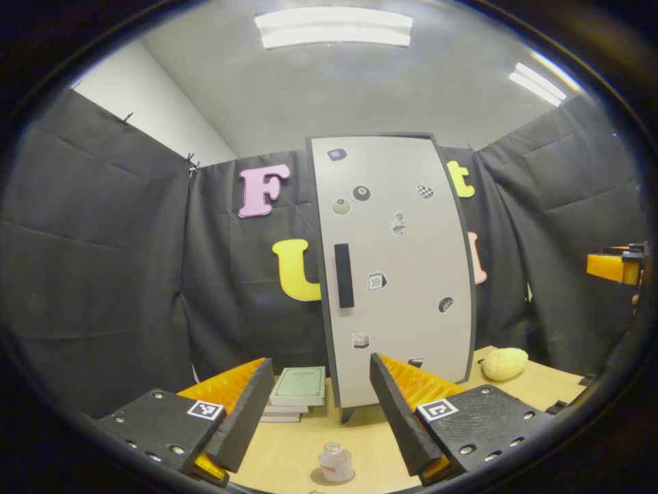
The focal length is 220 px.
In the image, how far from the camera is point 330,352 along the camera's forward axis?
48.9 centimetres

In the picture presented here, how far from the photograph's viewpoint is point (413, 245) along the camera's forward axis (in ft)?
1.65

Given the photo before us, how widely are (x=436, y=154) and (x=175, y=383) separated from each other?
149.2 centimetres

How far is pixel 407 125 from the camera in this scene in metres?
2.22

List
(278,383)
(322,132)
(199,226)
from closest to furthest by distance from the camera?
(278,383)
(199,226)
(322,132)

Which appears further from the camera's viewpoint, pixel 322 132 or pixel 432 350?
pixel 322 132

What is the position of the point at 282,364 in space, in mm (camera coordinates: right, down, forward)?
(-223, 649, 906)

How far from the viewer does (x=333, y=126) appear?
7.671 feet

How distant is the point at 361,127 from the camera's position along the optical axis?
2.33m

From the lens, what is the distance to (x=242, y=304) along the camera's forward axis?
3.239 feet

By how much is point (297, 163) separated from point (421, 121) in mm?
1980

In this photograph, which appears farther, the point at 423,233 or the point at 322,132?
the point at 322,132

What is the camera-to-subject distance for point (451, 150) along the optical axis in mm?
1231

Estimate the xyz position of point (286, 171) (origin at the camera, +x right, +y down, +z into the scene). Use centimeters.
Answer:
(-24.4, -49.8, 117.9)

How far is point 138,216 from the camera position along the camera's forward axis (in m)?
0.74

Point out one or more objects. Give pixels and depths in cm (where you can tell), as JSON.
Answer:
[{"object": "tall grey cabinet", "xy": [395, 275], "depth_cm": 49.7}, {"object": "round coaster", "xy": [317, 477]}]

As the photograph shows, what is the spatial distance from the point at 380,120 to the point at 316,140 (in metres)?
2.17

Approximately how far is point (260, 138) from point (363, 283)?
2.83m
